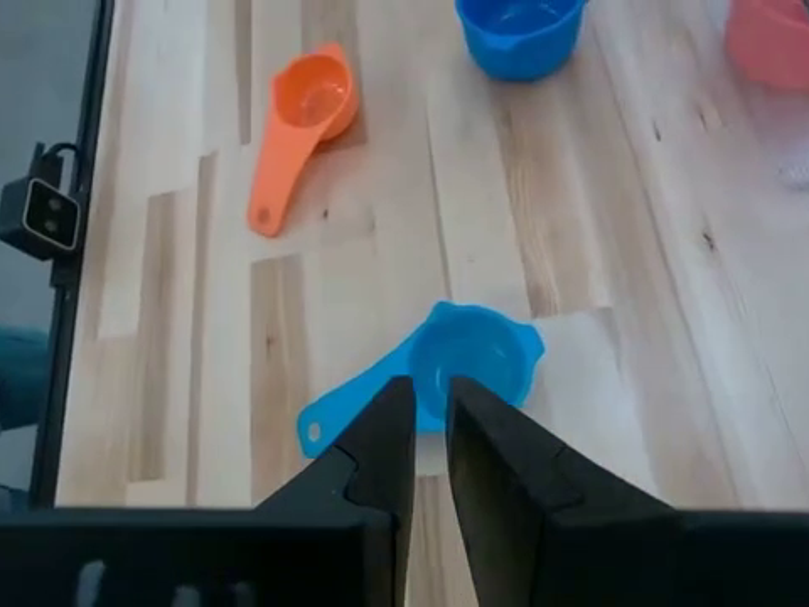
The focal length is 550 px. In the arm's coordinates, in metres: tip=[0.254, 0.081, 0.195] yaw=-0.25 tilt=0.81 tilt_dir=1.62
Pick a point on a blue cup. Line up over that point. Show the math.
Blue cup: at (516, 41)
Where the gripper would land: (514, 488)
Error right in the picture ~ 0.030 m
Error up in the picture ~ 0.255 m
Picture right, in the arm's axes = (cos(yaw), sin(yaw)) = (cos(-0.25), sin(-0.25)) = (0.969, -0.247)
Picture up, in the arm's axes = (-sin(yaw), cos(yaw)) = (0.247, 0.969)
Move = error right * picture right + error up * picture up = 0.030 * (0.969, -0.247) + 0.255 * (0.247, 0.969) = (0.092, 0.240) m
Target = tip + move = (0.254, 0.081) + (0.092, 0.240) = (0.346, 0.321) m
Length of the move = sqrt(0.092**2 + 0.240**2) = 0.257 m
Lined up to begin with (within 0.02 m)? 0.257 >= 0.02, so no
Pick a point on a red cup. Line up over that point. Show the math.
Red cup: at (774, 48)
Where the gripper would land: (514, 488)
Error right in the picture ~ 0.164 m
Error up in the picture ~ 0.223 m
Picture right, in the arm's axes = (cos(yaw), sin(yaw)) = (cos(-0.25), sin(-0.25)) = (0.969, -0.247)
Picture up, in the arm's axes = (-sin(yaw), cos(yaw)) = (0.247, 0.969)
Move = error right * picture right + error up * picture up = 0.164 * (0.969, -0.247) + 0.223 * (0.247, 0.969) = (0.214, 0.176) m
Target = tip + move = (0.254, 0.081) + (0.214, 0.176) = (0.468, 0.257) m
Length of the move = sqrt(0.214**2 + 0.176**2) = 0.277 m
Lined up to begin with (within 0.02 m)? 0.277 >= 0.02, so no
